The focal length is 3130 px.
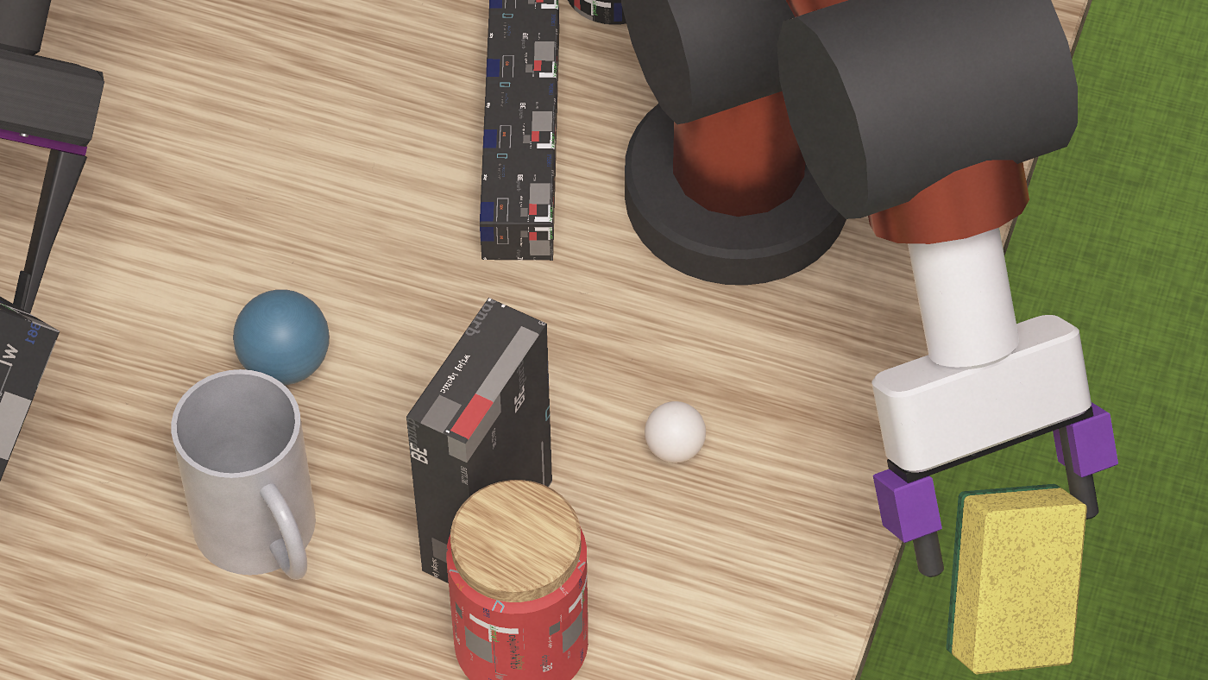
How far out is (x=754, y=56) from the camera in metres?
1.750

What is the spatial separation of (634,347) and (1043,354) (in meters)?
0.335

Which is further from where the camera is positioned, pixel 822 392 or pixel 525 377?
pixel 822 392

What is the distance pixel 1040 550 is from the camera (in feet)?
5.428

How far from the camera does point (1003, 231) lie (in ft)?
6.327

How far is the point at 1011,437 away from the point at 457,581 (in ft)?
0.995

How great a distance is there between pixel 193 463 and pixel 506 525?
181 millimetres

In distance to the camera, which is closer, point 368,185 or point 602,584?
point 602,584

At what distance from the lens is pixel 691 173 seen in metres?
1.880

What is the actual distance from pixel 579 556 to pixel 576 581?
1.3 cm

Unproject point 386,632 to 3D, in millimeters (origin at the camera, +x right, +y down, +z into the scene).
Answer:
(-123, 165, 1771)

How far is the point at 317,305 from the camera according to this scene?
189.9 centimetres

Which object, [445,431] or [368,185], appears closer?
[445,431]

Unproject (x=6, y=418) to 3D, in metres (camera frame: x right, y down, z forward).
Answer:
(-0.319, 0.042, 1.669)

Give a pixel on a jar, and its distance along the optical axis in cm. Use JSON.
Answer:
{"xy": [518, 584], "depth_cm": 164.6}

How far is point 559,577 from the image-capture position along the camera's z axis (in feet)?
5.420

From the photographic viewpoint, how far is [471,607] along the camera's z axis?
167.1 centimetres

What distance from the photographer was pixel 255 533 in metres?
1.756

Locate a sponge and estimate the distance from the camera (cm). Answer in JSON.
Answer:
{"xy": [1016, 578], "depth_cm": 165.4}
